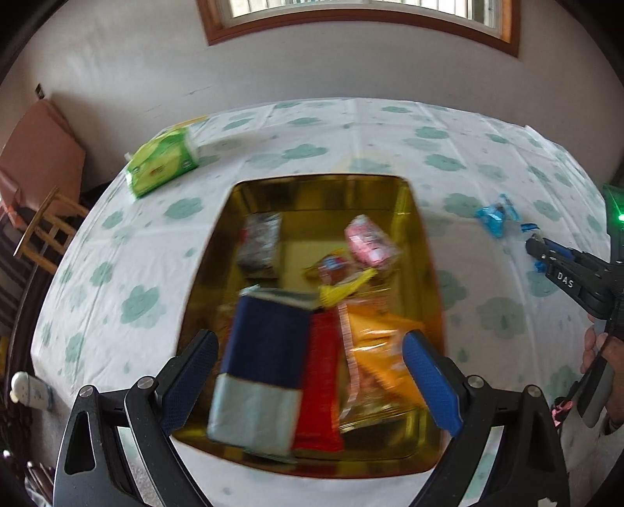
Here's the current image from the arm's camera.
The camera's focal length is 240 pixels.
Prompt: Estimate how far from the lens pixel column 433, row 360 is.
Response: 8.1cm

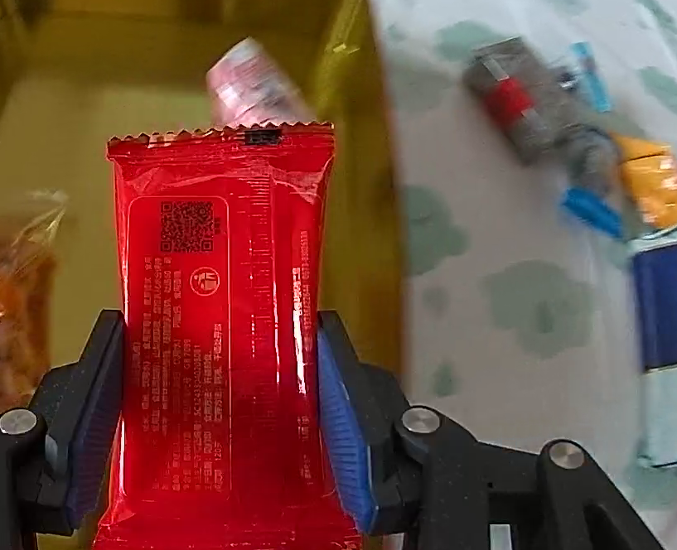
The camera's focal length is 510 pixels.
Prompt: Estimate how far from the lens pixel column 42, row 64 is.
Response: 18.6cm

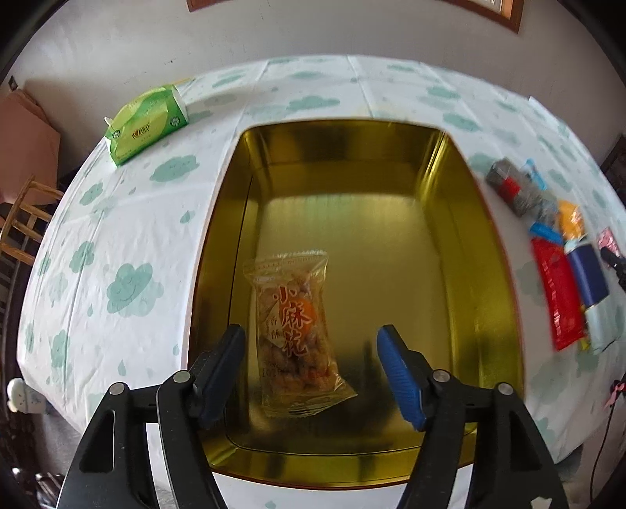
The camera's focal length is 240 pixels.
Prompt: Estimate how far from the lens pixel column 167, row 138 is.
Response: 27.1cm

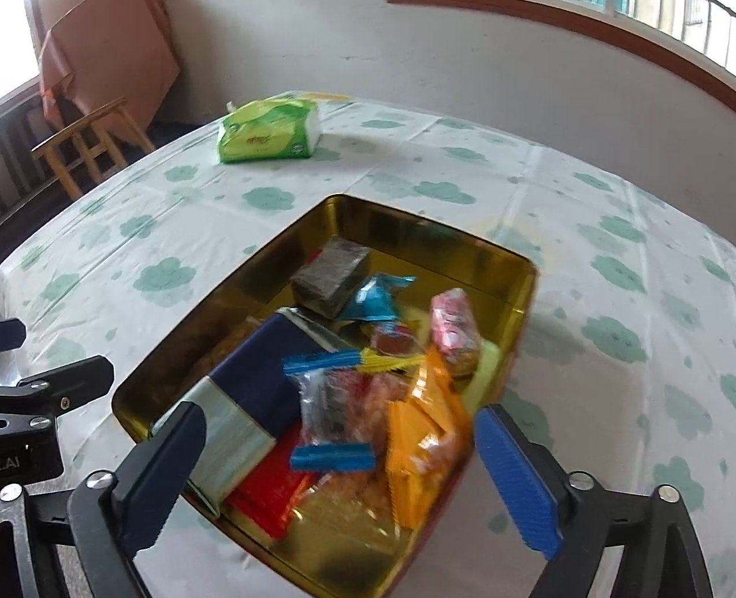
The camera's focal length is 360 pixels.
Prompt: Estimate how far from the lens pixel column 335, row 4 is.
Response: 105.3cm

